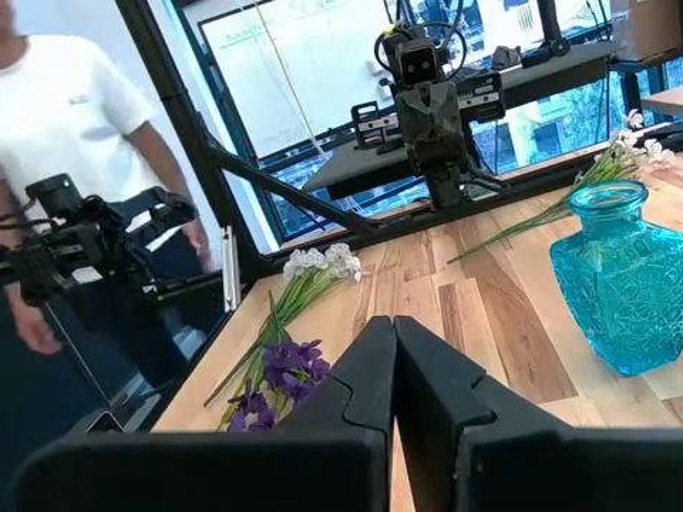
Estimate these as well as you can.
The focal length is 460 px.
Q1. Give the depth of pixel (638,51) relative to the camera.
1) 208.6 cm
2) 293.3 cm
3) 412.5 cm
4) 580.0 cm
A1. 1)

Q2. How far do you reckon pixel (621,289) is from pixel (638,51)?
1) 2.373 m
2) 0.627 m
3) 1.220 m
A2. 1)

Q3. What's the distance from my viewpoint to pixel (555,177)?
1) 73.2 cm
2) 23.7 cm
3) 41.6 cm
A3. 1)

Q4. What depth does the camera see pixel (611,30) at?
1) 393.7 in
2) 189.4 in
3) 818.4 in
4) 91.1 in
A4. 4)

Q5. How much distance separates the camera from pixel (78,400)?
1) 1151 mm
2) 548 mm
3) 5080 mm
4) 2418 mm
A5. 4)

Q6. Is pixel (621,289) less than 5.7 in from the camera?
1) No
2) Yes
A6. 1)

